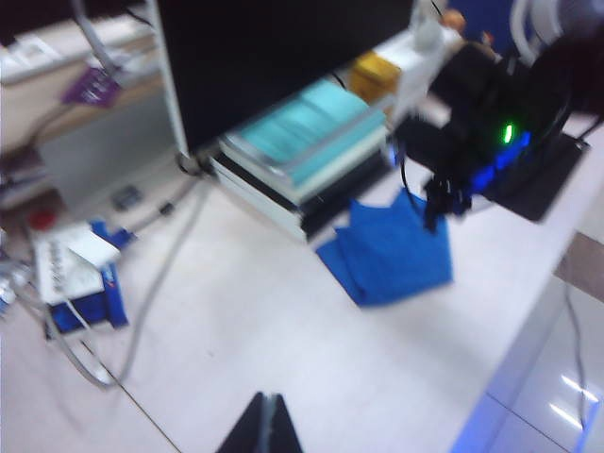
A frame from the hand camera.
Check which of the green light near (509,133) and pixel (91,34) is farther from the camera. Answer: Pixel (91,34).
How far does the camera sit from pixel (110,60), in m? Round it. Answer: Approx. 0.72 m.
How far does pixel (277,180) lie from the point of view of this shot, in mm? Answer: Approx. 674 mm.
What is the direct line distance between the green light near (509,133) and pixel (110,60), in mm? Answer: Approx. 641 mm.
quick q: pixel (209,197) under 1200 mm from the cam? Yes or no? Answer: Yes.
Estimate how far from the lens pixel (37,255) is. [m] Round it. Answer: Approx. 0.62 m.
